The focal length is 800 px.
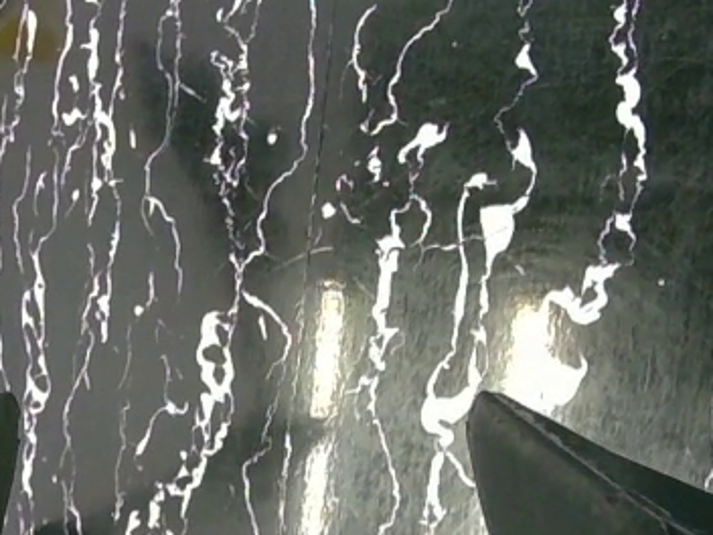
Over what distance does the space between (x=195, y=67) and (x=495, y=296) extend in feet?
0.663

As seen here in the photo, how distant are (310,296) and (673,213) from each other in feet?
0.499

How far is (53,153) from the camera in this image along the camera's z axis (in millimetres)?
477

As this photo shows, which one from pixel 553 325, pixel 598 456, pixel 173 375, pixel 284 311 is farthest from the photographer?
pixel 173 375

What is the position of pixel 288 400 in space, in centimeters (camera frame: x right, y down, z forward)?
(-3.2, 6.2, 36.5)

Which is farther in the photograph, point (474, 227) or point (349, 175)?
point (349, 175)

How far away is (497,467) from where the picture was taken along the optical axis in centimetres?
13.6

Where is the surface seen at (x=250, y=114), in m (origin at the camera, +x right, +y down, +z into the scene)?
(-0.052, -0.074, 0.384)

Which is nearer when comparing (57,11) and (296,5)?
(296,5)

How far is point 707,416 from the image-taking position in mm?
267

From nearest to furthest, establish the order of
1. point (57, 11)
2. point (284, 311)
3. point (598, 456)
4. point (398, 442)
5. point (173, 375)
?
1. point (598, 456)
2. point (398, 442)
3. point (284, 311)
4. point (173, 375)
5. point (57, 11)

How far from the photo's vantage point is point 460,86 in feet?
1.057

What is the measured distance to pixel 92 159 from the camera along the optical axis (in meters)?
0.455

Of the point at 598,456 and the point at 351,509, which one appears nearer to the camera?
the point at 598,456

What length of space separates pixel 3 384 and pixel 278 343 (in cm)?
24.3

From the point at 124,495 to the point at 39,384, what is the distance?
0.102 metres

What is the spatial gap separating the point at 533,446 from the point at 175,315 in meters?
0.313

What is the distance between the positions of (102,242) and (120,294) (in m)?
0.034

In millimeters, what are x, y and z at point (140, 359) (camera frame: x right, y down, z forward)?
(-119, 51, 424)

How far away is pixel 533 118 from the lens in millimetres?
305

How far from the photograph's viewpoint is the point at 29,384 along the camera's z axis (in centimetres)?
48.5

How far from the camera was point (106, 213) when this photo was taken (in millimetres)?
445

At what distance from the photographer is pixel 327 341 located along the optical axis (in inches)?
13.93
